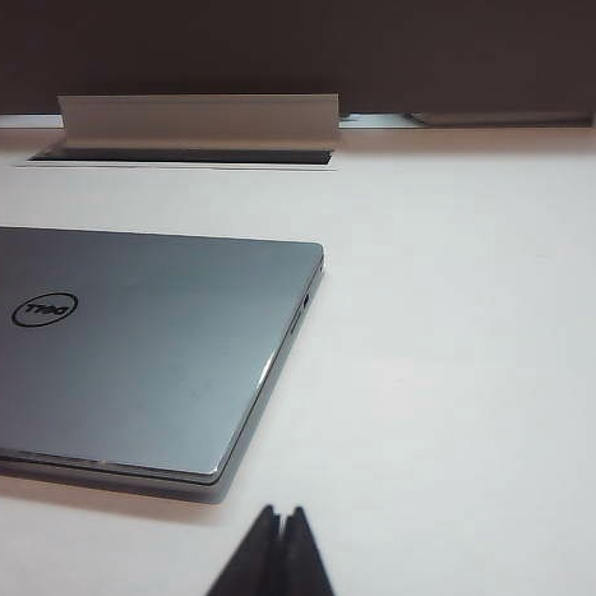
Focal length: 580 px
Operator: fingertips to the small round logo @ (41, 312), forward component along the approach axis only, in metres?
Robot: Close to 0.252 m.
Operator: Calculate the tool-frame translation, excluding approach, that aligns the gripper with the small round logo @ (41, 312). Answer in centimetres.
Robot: It's 18.8 cm to the left and 11.9 cm down.
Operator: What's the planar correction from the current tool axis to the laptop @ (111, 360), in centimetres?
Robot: To line the gripper up with the laptop @ (111, 360) in its own frame, it should move 12.5 cm to the left and 11.8 cm down.
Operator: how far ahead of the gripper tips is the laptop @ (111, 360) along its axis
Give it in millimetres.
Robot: 201 mm along the approach axis.
